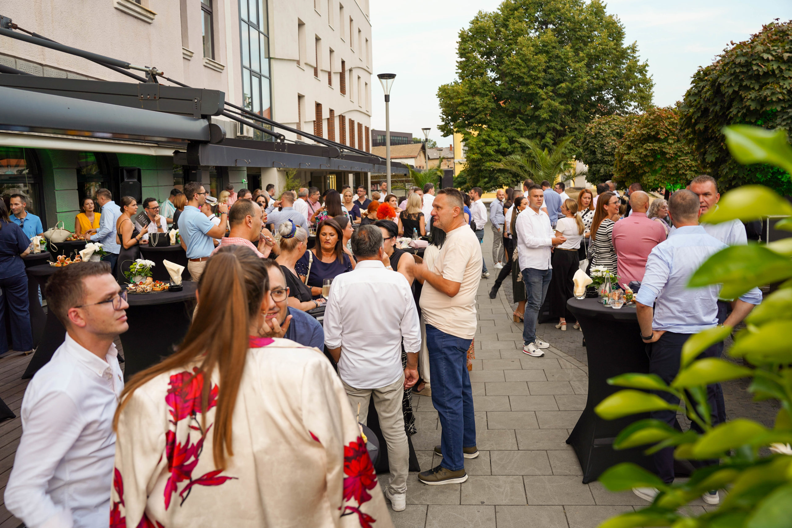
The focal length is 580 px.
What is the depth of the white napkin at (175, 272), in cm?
579.3
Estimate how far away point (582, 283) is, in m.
5.199
